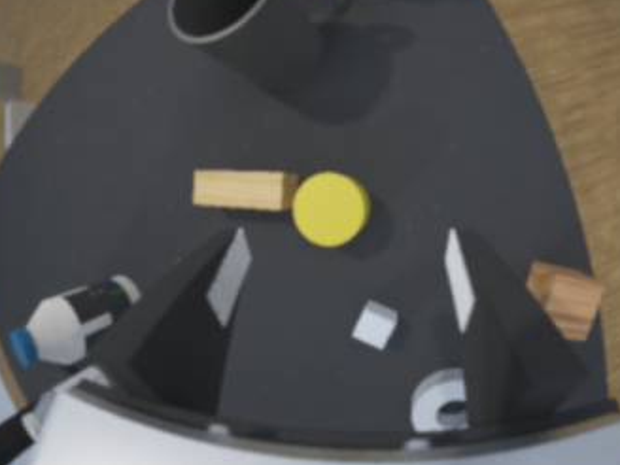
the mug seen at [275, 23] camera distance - 159 millimetres
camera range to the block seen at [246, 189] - 227 millimetres
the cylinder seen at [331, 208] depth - 212 millimetres
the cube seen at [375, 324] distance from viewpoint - 224 millimetres
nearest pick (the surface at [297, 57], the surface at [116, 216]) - The surface at [297, 57]
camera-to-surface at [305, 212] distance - 218 millimetres
